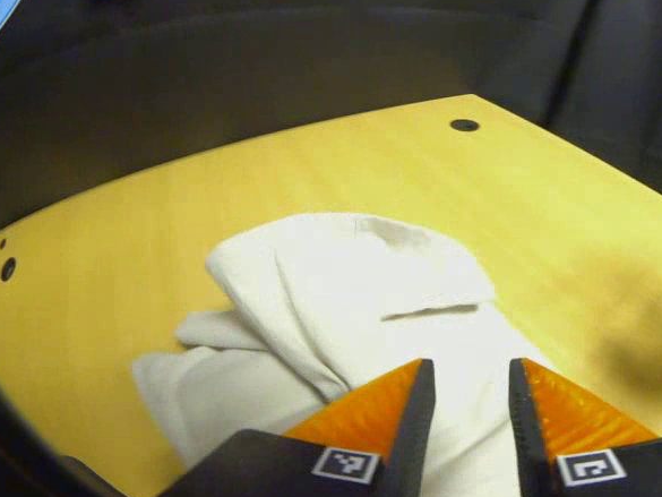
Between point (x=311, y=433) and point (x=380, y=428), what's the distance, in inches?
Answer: ~0.8in
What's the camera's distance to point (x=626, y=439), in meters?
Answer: About 0.060m from the camera.
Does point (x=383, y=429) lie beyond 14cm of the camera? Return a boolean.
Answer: false
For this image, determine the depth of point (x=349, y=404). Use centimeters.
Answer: Looks like 11.1cm.
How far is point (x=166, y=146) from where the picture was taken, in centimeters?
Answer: It's 44.2cm away.
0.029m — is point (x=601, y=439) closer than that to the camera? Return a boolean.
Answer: false
